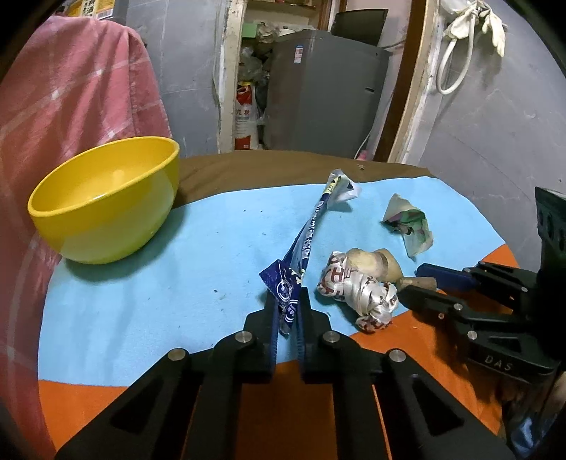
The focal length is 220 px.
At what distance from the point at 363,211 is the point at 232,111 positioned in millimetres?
519

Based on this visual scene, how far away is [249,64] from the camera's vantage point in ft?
3.663

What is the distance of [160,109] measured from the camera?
36.3cm

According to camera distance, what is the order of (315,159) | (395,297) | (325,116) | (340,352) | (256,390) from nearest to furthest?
(340,352) → (256,390) → (395,297) → (315,159) → (325,116)

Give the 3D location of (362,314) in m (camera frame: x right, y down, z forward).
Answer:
(0.045, 0.044, 0.115)

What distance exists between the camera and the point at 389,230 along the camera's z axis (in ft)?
0.658

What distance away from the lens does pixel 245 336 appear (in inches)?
3.00

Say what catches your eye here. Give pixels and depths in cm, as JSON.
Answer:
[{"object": "blue wrapper", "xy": [307, 237], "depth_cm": 12.9}, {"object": "yellow bowl", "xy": [102, 197], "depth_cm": 8.2}]

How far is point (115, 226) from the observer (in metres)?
0.099

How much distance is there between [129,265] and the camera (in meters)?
0.131

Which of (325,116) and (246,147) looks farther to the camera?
(246,147)

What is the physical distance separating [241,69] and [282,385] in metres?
1.647

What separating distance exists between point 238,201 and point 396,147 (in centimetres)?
89.0

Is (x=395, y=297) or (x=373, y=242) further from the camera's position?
(x=373, y=242)

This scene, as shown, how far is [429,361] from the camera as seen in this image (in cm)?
9.8

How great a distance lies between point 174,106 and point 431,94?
0.933 metres

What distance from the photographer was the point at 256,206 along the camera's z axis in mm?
188

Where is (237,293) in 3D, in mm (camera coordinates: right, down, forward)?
(-29, 35, 132)
